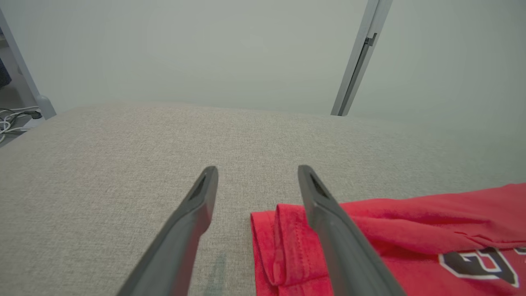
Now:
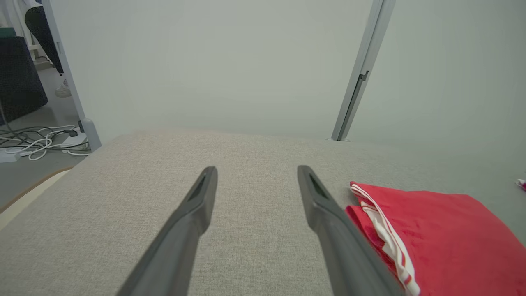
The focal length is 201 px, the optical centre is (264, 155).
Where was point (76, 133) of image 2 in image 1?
[40, 114]
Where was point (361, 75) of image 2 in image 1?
[367, 38]
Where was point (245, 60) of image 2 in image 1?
[227, 17]
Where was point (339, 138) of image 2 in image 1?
[339, 115]
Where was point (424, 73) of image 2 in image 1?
[439, 38]
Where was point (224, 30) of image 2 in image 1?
out of view
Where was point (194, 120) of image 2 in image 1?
[169, 95]
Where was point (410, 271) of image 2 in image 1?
out of view
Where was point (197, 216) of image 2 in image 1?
on the gripper
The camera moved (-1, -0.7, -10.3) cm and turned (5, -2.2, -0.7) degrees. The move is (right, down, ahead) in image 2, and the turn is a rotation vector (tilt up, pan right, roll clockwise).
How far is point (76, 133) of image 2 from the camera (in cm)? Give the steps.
Match in image 1: (40, 114)
Lens distortion: too large to triangulate
Estimated depth ≈ 105.0 cm
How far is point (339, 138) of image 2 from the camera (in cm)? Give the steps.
Match in image 1: (339, 115)
Lens distortion: small
Corrected for the turn = (339, 115) rotated by (-5, 2.2, 0.7) degrees = (347, 133)
Shift in x = 347 − 339 = 8 px, too small to triangulate
Estimated depth ≈ 83.4 cm
